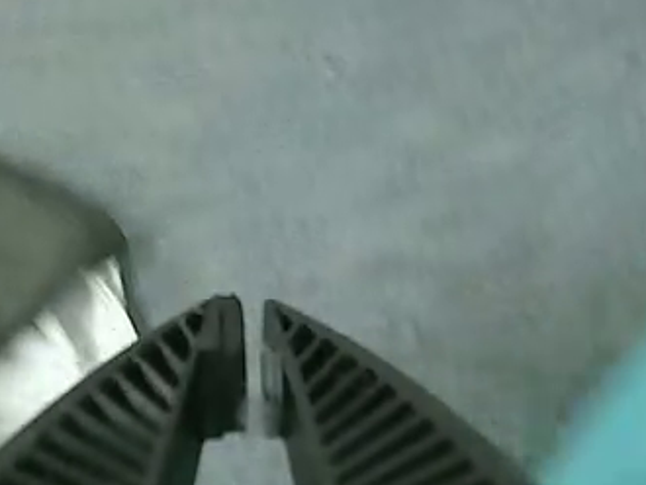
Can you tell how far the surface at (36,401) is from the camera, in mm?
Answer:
Approximately 319 millimeters.
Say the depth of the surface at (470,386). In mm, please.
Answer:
Approximately 353 millimeters.
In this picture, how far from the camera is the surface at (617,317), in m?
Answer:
Approximately 0.367 meters.
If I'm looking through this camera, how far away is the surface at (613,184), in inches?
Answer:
Approximately 15.8 inches.
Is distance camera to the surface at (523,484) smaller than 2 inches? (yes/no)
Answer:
No.
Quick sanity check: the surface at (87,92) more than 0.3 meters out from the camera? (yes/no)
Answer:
Yes.
